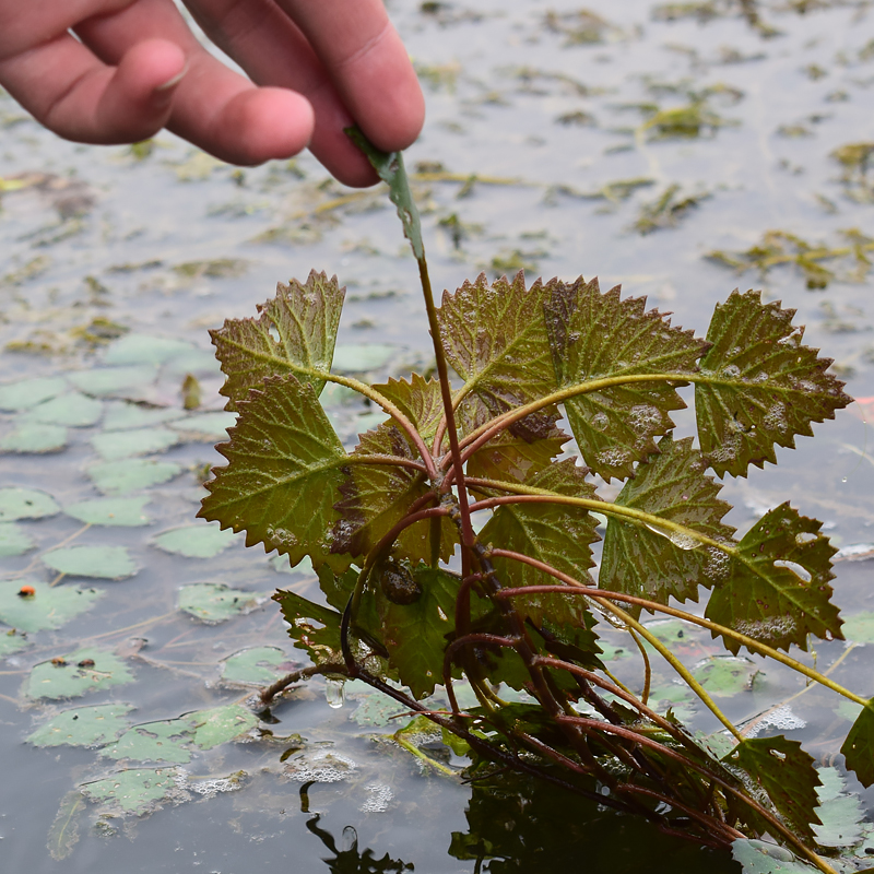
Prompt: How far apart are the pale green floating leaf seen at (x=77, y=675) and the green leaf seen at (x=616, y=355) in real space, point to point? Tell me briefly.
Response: roughly 166 mm

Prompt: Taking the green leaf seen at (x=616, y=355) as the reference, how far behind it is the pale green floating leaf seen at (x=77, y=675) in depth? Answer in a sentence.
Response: It's 73 mm deeper.

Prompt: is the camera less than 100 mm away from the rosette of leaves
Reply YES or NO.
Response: NO

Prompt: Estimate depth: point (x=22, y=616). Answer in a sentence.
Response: Its depth is about 407 mm.

